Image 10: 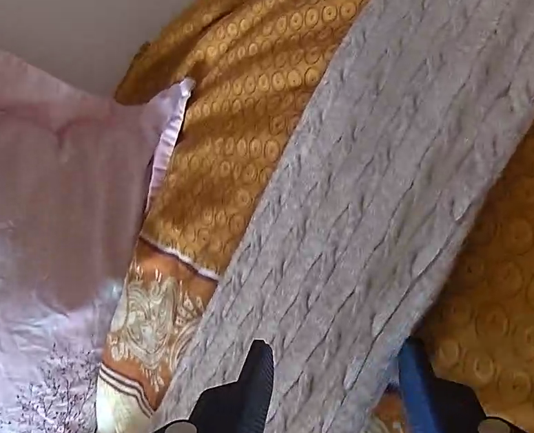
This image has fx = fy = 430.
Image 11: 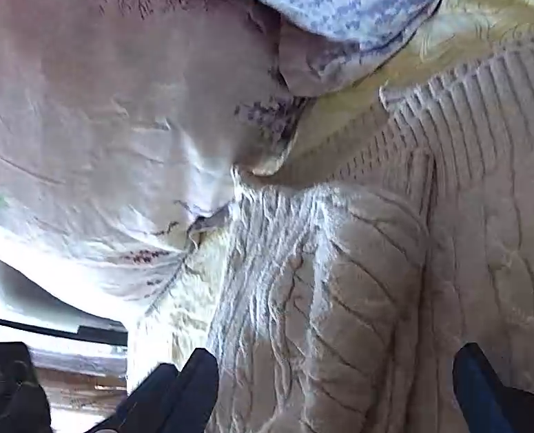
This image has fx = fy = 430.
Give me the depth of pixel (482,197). 128 millimeters.
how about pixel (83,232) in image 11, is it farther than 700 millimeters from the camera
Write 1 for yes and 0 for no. 0
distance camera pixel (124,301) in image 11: 480 millimeters.
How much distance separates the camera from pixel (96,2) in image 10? 329 millimeters.
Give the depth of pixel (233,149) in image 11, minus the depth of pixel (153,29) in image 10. -80 millimeters.
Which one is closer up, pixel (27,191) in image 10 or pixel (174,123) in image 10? Pixel (174,123) in image 10.
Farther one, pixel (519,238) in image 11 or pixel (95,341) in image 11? Pixel (95,341) in image 11.
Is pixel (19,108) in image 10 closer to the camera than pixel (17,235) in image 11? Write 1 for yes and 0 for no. 1
